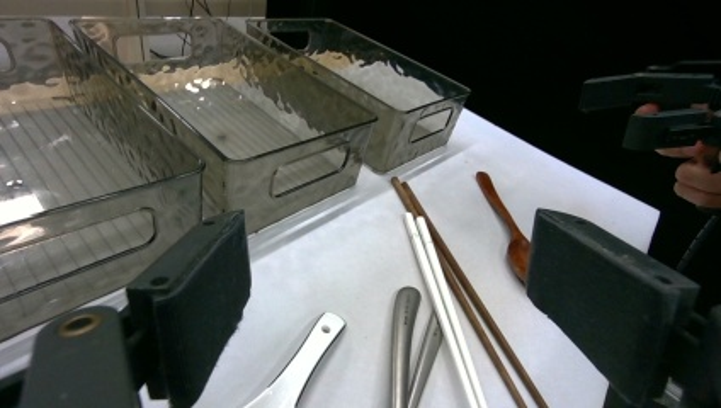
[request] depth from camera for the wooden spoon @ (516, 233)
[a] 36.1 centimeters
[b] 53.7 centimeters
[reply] a
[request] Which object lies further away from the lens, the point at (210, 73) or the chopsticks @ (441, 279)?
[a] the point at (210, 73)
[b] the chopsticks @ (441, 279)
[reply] a
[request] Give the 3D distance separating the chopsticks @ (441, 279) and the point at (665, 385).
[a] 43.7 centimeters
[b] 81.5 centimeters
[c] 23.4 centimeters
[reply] c
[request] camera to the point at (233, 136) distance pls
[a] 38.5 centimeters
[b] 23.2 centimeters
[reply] a
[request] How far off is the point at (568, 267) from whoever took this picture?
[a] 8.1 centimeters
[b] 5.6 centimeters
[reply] a
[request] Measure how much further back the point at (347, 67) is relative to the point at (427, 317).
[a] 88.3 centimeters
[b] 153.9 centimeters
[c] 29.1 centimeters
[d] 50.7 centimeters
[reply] c
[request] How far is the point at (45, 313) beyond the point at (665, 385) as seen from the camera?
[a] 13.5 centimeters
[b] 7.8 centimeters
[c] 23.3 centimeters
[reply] a
